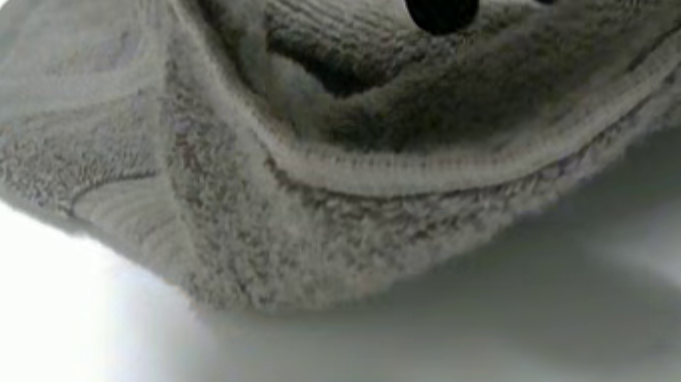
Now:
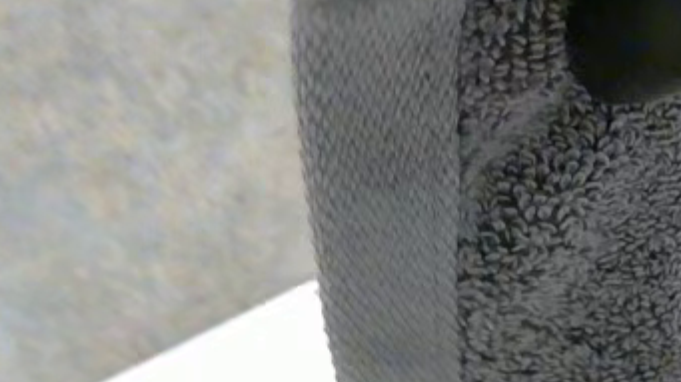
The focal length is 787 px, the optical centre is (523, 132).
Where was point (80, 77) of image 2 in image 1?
out of view
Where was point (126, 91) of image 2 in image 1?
out of view
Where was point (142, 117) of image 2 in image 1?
out of view
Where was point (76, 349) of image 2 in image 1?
out of view
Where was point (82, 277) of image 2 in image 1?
out of view
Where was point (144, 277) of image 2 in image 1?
out of view
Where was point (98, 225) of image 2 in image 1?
out of view
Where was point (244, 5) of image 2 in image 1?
out of view
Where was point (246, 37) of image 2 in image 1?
out of view
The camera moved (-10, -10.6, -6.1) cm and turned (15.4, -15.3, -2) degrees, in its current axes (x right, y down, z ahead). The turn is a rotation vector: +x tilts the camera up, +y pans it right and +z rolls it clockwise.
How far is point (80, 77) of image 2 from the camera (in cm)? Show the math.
Match in image 1: out of view, so can't triangulate
Depth by eye ≈ 64.1 cm
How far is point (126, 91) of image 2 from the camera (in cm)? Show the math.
Match in image 1: out of view, so can't triangulate
Depth by eye ≈ 65.8 cm
